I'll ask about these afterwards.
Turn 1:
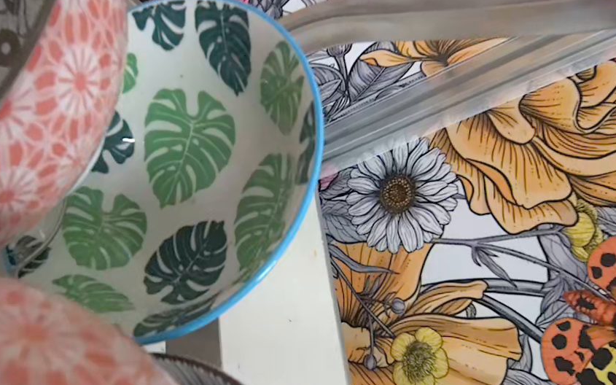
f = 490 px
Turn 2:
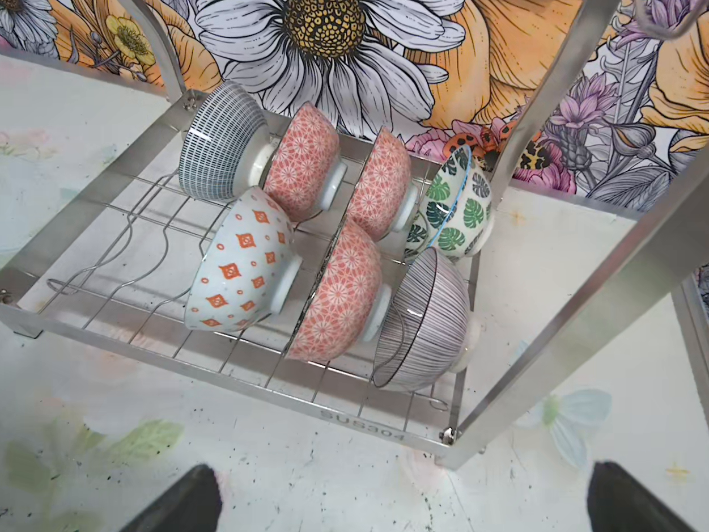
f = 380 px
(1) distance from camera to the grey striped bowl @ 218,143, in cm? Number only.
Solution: 35.8
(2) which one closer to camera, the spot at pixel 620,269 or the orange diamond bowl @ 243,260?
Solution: spot at pixel 620,269
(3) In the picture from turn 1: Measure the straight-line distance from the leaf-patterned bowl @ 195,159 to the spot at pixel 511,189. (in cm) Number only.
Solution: 38.9
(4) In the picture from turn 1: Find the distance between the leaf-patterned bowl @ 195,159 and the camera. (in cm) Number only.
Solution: 20.8
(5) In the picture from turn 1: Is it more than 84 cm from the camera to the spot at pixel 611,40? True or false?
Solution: false
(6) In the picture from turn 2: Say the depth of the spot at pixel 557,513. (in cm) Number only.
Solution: 29.9
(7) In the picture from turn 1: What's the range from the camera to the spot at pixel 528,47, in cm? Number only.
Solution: 50.8
